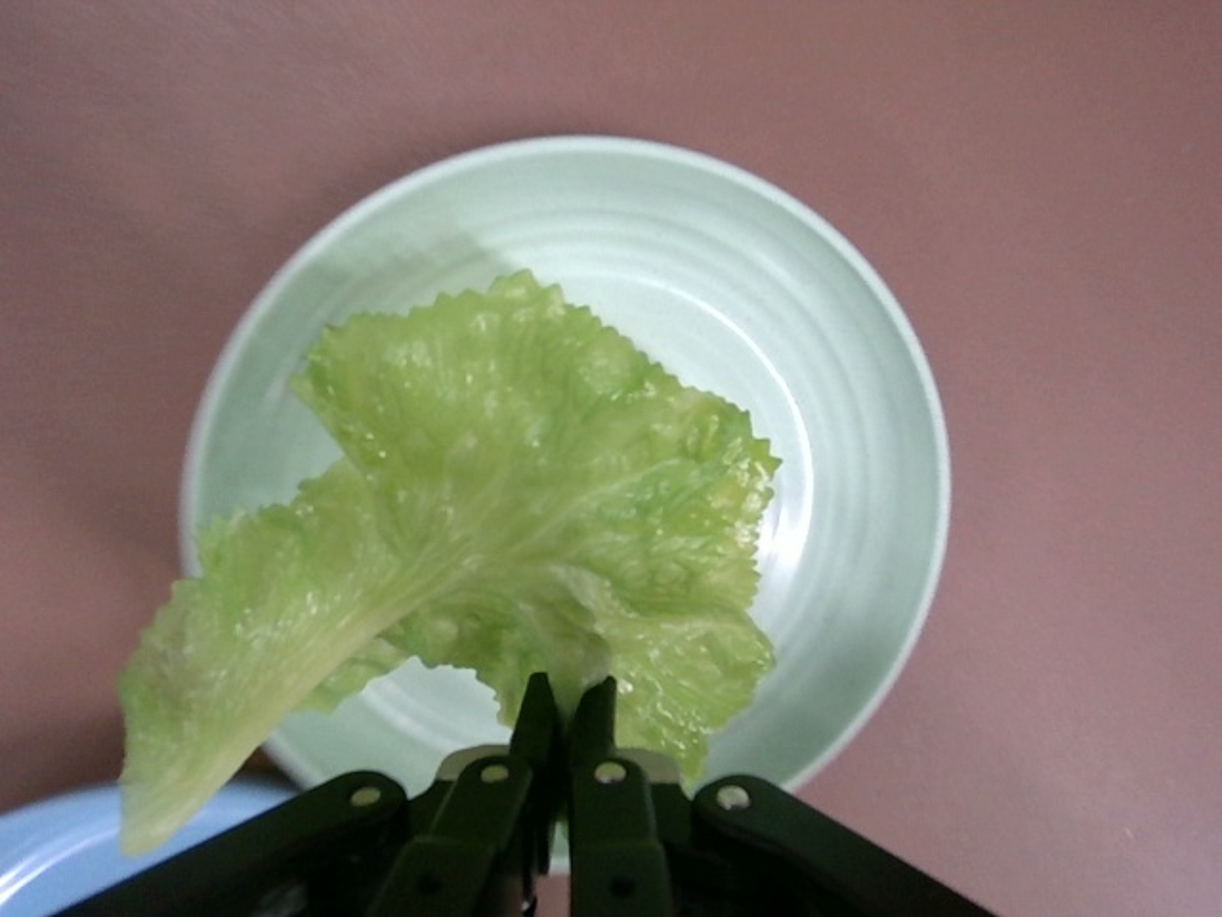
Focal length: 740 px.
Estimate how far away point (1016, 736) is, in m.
0.265
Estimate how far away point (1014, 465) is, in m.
0.240
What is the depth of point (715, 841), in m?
0.106
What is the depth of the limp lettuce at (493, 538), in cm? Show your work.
Actual size ≈ 12.2 cm
Edges: (178, 582), (766, 501)
Size in pixels = sqrt((766 - 178)^2 + (582 - 501)^2) = 594 px
Depth = focal length * actual size / size in pixels = 740 * 12.2 / 594 = 15.2 cm
